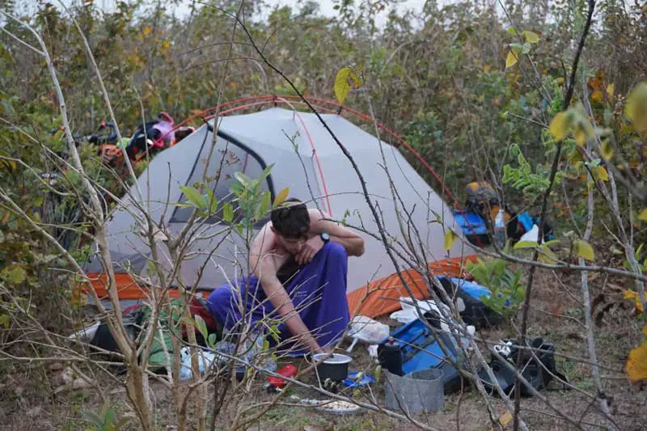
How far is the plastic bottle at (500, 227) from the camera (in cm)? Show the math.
Edges: (499, 207), (499, 247)
True size: about 26.8 cm
Apparent size = 247 - 207 = 40 px
Focal length: about 770 px
Distance from the camera = focal length * true size / apparent size = 770 * 26.8 / 40 = 515.9 cm
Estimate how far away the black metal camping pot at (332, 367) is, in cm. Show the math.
Edges: (313, 359), (352, 359)
True size: about 15.6 cm
Apparent size = 352 - 313 = 39 px
Distance from the camera = focal length * true size / apparent size = 770 * 15.6 / 39 = 308.0 cm
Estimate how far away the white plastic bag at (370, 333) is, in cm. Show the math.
Edges: (346, 334), (389, 334)
True size: about 20.9 cm
Apparent size = 389 - 346 = 43 px
Distance from the camera = focal length * true size / apparent size = 770 * 20.9 / 43 = 374.3 cm
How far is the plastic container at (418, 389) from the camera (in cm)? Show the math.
Edges: (384, 391), (444, 391)
True size: about 23.0 cm
Apparent size = 444 - 384 = 60 px
Distance from the camera = focal length * true size / apparent size = 770 * 23.0 / 60 = 295.2 cm
